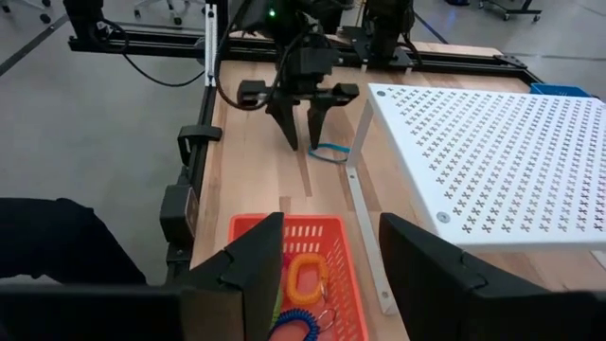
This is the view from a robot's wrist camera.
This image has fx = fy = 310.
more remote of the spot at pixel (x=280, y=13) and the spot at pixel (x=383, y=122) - the spot at pixel (x=280, y=13)
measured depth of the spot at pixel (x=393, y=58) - 0.69 m
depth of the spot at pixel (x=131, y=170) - 1.52 m
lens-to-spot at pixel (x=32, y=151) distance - 1.53 m
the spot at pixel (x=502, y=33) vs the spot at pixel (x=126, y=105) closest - the spot at pixel (x=126, y=105)
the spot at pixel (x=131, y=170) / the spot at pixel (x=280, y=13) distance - 1.40 m
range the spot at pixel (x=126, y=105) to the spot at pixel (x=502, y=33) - 4.10 m
